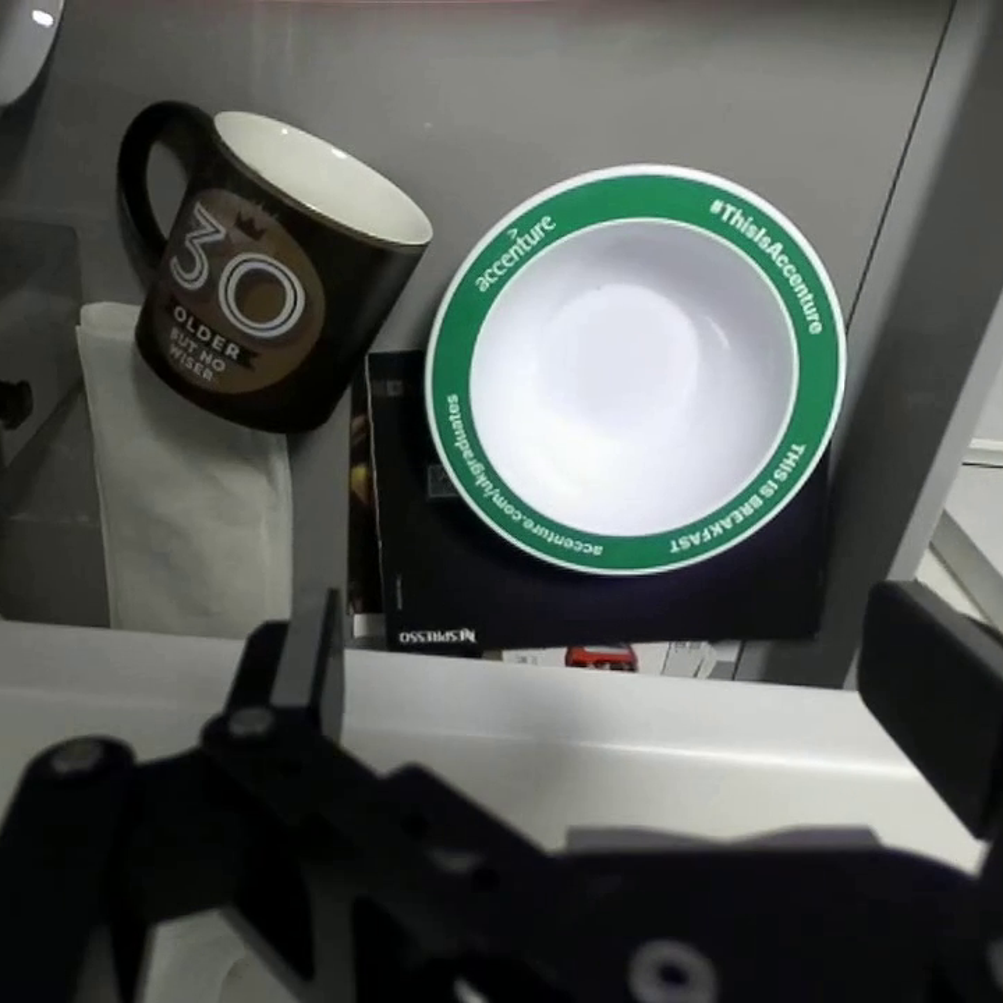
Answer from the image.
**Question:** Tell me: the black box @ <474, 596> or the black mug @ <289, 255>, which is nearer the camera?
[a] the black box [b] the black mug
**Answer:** b

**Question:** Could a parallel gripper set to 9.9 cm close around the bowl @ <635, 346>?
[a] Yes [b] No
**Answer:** b

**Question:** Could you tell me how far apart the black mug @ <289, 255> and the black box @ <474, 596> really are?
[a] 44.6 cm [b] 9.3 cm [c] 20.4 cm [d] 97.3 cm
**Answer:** c

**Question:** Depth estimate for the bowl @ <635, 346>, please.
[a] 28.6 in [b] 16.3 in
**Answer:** b

